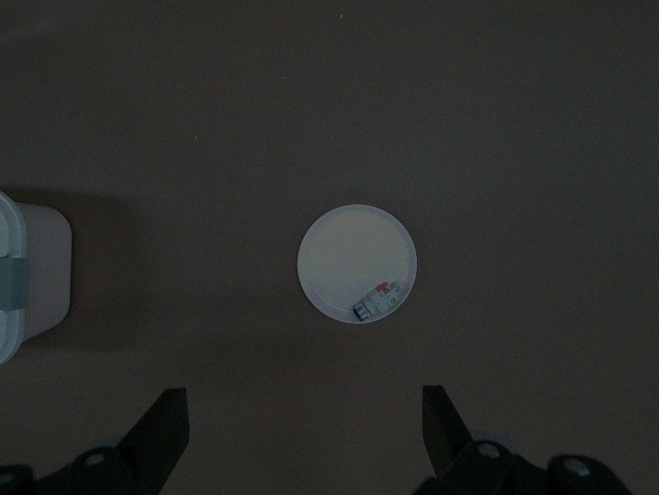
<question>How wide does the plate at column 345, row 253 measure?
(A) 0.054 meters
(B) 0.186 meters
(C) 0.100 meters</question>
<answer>B</answer>
